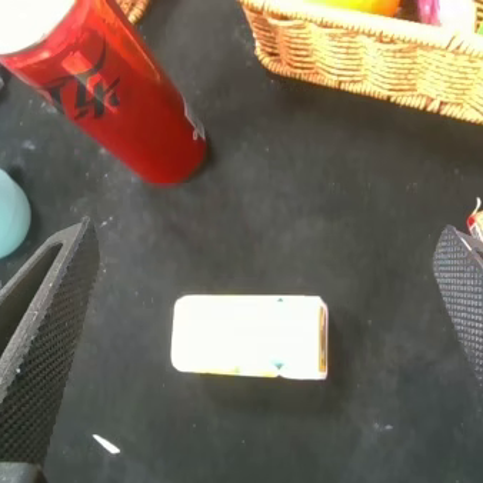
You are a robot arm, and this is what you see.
Would the carton at <249, 339> make it through a 62mm-wide passage?
=> Yes.
Length of the carton at <249, 339> (longest side)?
=> About 83mm.
